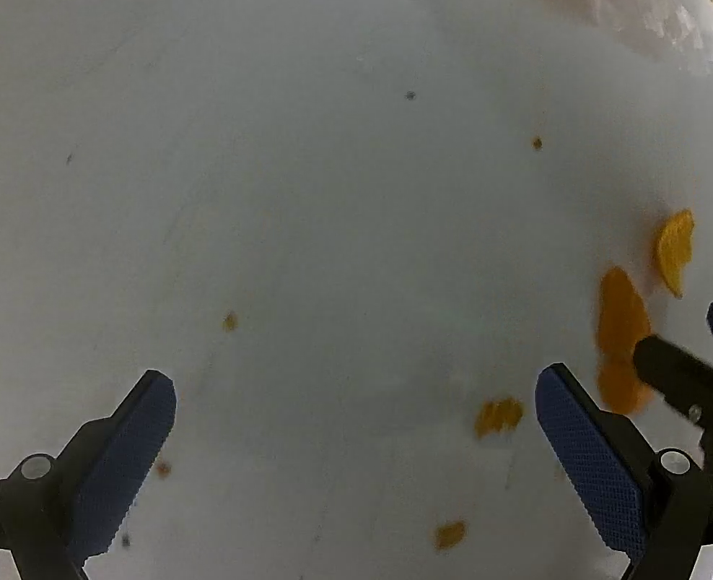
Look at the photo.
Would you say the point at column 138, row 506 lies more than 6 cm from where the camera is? Yes.
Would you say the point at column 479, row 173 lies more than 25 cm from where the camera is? No.
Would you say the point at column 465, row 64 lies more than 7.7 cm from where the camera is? Yes.
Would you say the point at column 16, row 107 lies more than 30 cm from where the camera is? No.
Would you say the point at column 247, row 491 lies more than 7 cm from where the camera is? Yes.
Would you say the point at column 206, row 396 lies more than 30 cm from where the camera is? No.
